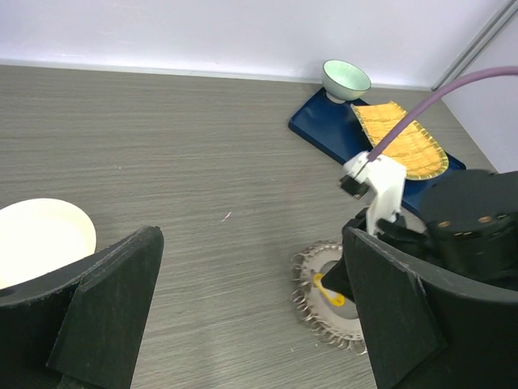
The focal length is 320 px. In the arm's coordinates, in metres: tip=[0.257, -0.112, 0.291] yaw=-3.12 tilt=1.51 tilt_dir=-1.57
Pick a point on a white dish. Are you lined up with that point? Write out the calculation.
White dish: at (47, 234)
Where the gripper would land, going straight down: (194, 348)
Error right in the image ≈ -0.177 m
Error up in the image ≈ 0.099 m
Image right, in the arm's axes = (cos(yaw), sin(yaw)) = (cos(-3.12), sin(-3.12)) = (-1.000, -0.022)
Image up, in the arm's axes = (-sin(yaw), cos(yaw)) = (0.022, -1.000)
Move = error right × image right + error up × image up = -0.177 × (-1.000, -0.022) + 0.099 × (0.022, -1.000) = (0.179, -0.095) m
Target = tip + move = (0.257, -0.112) + (0.179, -0.095) = (0.436, -0.207) m
Length of the move = √(0.179² + (-0.095)²) = 0.203 m
Lined up (within 0.02 m)? 0.203 ≥ 0.02, so no
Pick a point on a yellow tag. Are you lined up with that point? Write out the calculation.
Yellow tag: at (333, 299)
Where the gripper would land, going straight down: (194, 348)
Error right in the image ≈ 0.172 m
Error up in the image ≈ 0.062 m
Image right, in the arm's axes = (cos(yaw), sin(yaw)) = (cos(-3.12), sin(-3.12)) = (-1.000, -0.022)
Image up, in the arm's axes = (-sin(yaw), cos(yaw)) = (0.022, -1.000)
Move = error right × image right + error up × image up = 0.172 × (-1.000, -0.022) + 0.062 × (0.022, -1.000) = (-0.171, -0.066) m
Target = tip + move = (0.257, -0.112) + (-0.171, -0.066) = (0.086, -0.178) m
Length of the move = √((-0.171)² + (-0.066)²) = 0.183 m
Lined up (within 0.02 m)? 0.183 ≥ 0.02, so no
